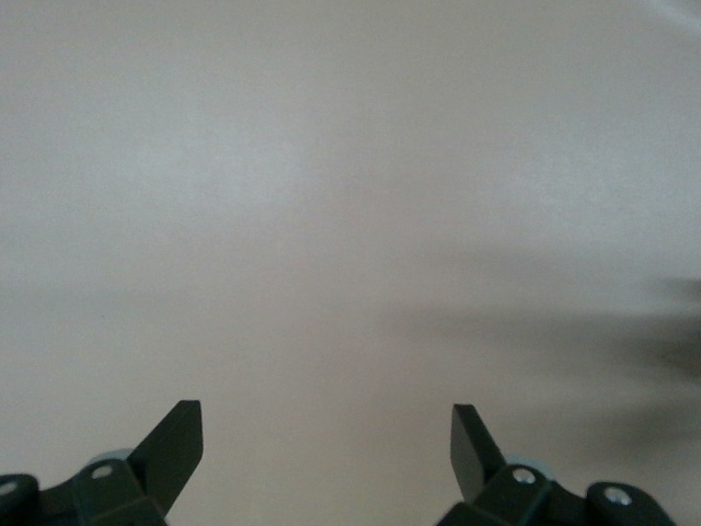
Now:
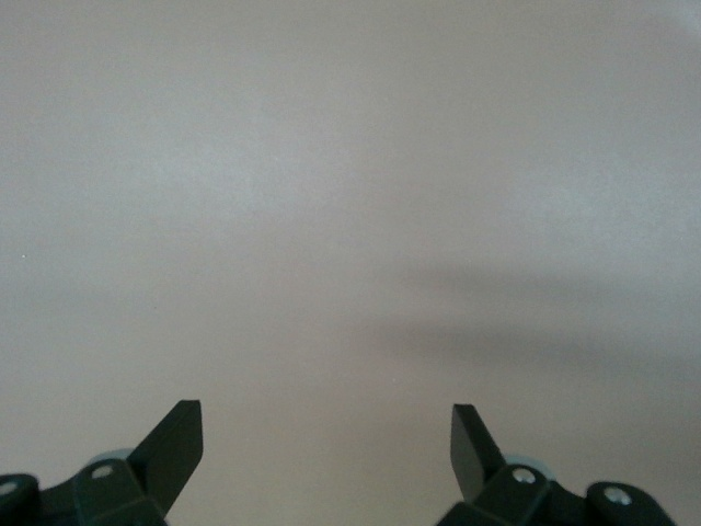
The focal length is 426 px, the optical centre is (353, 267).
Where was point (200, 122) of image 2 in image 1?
[136, 121]
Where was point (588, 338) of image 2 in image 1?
[550, 331]
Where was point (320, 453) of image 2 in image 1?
[279, 457]
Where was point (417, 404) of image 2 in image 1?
[376, 405]
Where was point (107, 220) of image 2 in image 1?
[47, 227]
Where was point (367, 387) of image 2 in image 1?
[323, 389]
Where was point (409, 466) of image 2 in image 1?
[370, 467]
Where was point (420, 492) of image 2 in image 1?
[382, 494]
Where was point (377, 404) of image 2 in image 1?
[334, 406]
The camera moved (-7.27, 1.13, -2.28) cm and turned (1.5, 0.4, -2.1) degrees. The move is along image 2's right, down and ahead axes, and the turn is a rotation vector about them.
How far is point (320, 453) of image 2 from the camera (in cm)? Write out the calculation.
In image 1: (279, 457)
Lens distortion: small
Corrected for the turn = (279, 457) rotated by (-1.5, -0.4, 2.1) degrees = (268, 468)
Shift in x = 268 - 320 = -52 px
Pixels from centre = 268 - 353 = -85 px
Depth = (focal length * move right - pixels from centre * move ahead) / shift = (426 * (-7.27) - (-85) * (-2.28)) / (-52) = (-3097.02 - 193.8) / (-52) = -3290.82 / (-52) = 63.3 cm
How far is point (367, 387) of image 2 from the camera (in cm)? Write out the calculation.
In image 1: (323, 389)
Lens distortion: small
Corrected for the turn = (323, 389) rotated by (-1.5, -0.4, 2.1) degrees = (315, 400)
Shift in x = 315 - 367 = -52 px
Pixels from centre = 315 - 353 = -38 px
Depth = (focal length * move right - pixels from centre * move ahead) / shift = (426 * (-7.27) - (-38) * (-2.28)) / (-52) = (-3097.02 - 86.64) / (-52) = -3183.66 / (-52) = 61.2 cm
